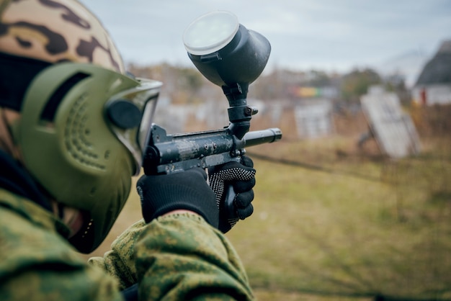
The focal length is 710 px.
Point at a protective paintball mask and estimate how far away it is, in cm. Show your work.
Pixel: (86, 139)
Edge pixels: (83, 64), (90, 251)
Apparent span = sqrt((90 - 83)**2 + (251 - 64)**2) = 187 px
True span ~ 24.9 cm
Distance = focal length * true span / apparent span = 710 * 24.9 / 187 = 94.5 cm
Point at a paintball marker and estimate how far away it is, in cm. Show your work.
Pixel: (235, 78)
Edge pixels: (190, 168), (240, 25)
Apparent span = sqrt((240 - 190)**2 + (168 - 25)**2) = 151 px
True span ~ 28.0 cm
Distance = focal length * true span / apparent span = 710 * 28.0 / 151 = 131.7 cm
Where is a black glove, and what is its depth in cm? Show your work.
Pixel: (178, 195)
Edge pixels: (137, 191), (214, 198)
Apparent span = sqrt((214 - 137)**2 + (198 - 191)**2) = 77 px
True span ~ 11.6 cm
Distance = focal length * true span / apparent span = 710 * 11.6 / 77 = 107.0 cm
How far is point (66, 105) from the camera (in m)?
0.909
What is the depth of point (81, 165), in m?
0.929
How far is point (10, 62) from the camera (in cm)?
89.2
